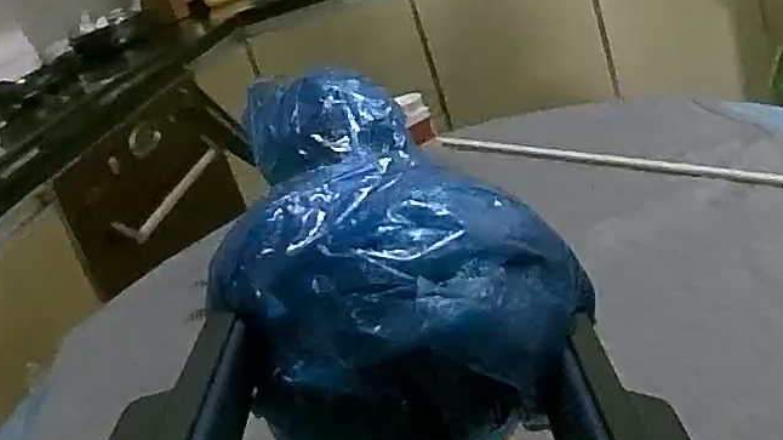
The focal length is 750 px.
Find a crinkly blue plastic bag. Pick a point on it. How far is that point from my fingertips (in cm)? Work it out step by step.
Where the fingertips would meet: pixel (390, 333), depth ≈ 13.1 cm
Crinkly blue plastic bag: pixel (415, 302), depth ≈ 10.4 cm
Ahead = object depth − fingertip depth = 10.4 − 13.1 = -2.7 cm
Right of the fingertips ≈ 0.4 cm
Down from the fingertips ≈ -1.2 cm
Straight-line distance = √(ahead² + right² + down²) = √((-2.7)² + 0.4² + (-1.2)²) = 3.0 cm
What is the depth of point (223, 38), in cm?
169.7
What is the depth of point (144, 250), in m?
1.100
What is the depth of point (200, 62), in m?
1.576
